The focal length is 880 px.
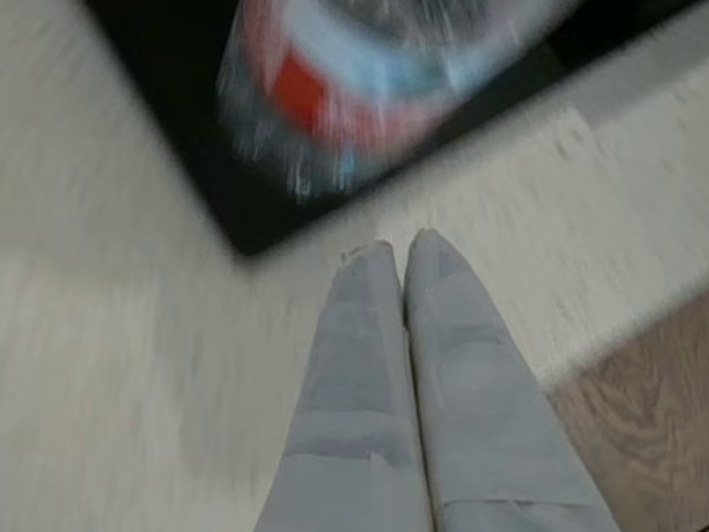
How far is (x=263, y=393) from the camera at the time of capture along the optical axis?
293 mm

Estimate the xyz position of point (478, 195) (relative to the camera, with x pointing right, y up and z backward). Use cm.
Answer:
(4.5, 2.6, -32.9)

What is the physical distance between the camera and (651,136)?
0.36 m

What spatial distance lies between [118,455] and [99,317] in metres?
0.04

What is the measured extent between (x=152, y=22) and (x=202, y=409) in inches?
5.06

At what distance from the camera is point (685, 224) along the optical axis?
0.36 m

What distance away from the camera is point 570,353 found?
328mm

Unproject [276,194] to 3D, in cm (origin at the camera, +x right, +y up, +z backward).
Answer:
(-2.7, 2.4, -29.6)

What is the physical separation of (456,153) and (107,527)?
18.1 centimetres

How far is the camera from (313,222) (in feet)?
0.99

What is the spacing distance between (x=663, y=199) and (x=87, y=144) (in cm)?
22.5

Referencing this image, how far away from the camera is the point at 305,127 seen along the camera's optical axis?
24.2 cm

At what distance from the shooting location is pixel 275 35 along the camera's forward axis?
20.9cm

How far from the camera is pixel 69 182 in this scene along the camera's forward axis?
285 millimetres

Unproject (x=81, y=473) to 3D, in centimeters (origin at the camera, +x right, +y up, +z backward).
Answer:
(-8.9, -6.7, -27.3)

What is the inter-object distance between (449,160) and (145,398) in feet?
0.46

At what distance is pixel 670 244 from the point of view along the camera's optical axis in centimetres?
35.5

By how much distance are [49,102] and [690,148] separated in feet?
0.83
